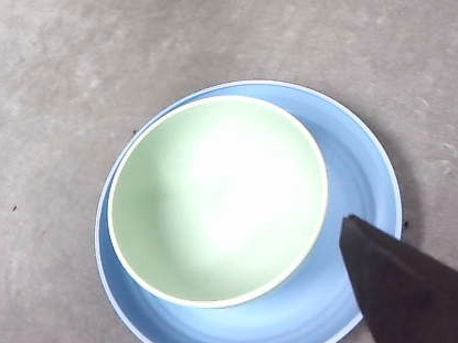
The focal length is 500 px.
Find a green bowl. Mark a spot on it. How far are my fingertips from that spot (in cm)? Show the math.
Where the fingertips would meet: at (161, 232), depth ≈ 12.3 cm
Green bowl: at (219, 191), depth ≈ 33.7 cm
Ahead = object depth − fingertip depth = 33.7 − 12.3 = 21.4 cm
Right of the fingertips ≈ 4.1 cm
Down from the fingertips ≈ 2.4 cm
Distance = √(ahead² + right² + down²) = √(21.4² + 4.1² + 2.4²) = 21.9 cm
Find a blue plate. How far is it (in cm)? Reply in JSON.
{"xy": [267, 334], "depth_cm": 29.3}
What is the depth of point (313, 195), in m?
0.289
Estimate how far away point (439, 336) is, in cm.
8.5
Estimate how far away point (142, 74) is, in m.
0.454
